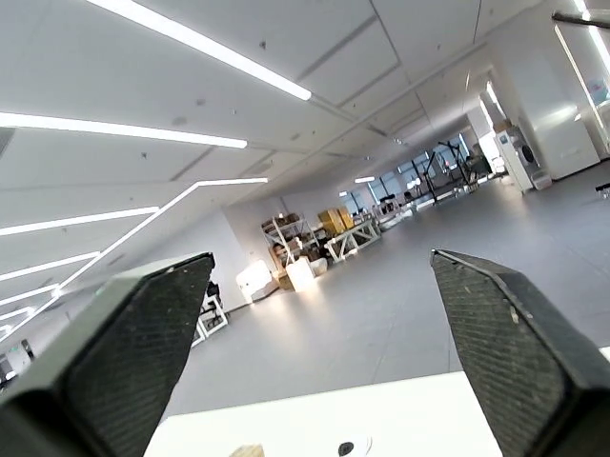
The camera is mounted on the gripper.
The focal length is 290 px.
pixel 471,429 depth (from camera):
0.364 m
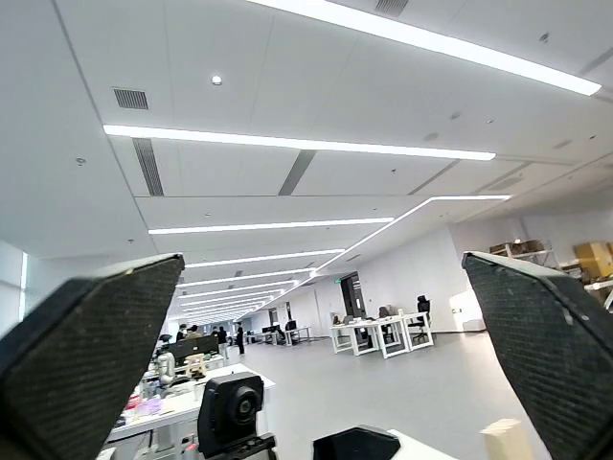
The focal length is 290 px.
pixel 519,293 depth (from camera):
0.069 m
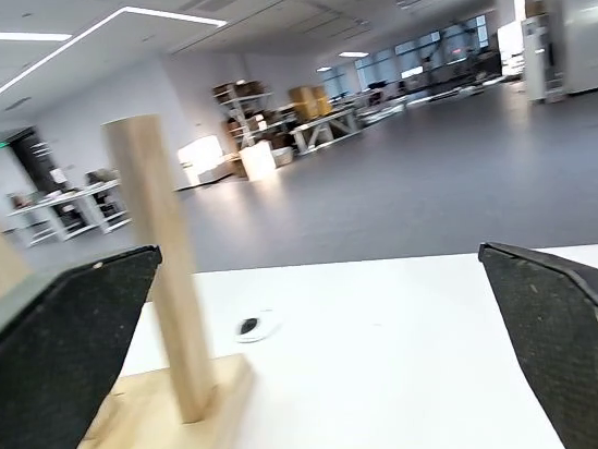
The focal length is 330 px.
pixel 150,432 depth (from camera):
0.267 m
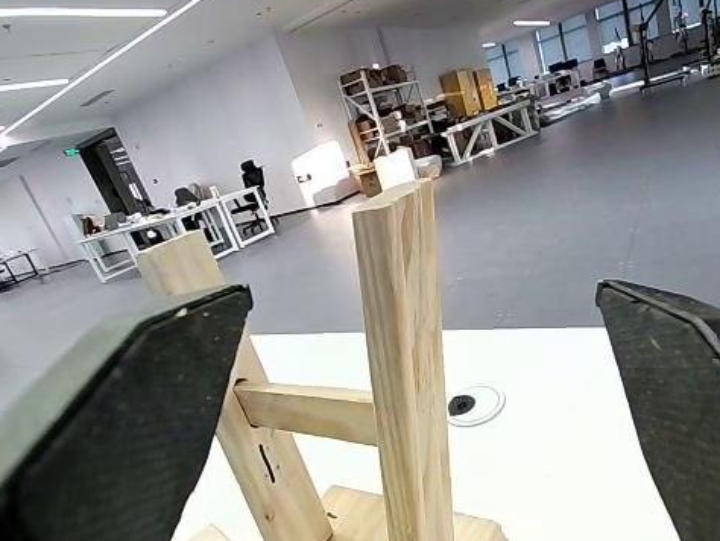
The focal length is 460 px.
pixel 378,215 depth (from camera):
0.159 m
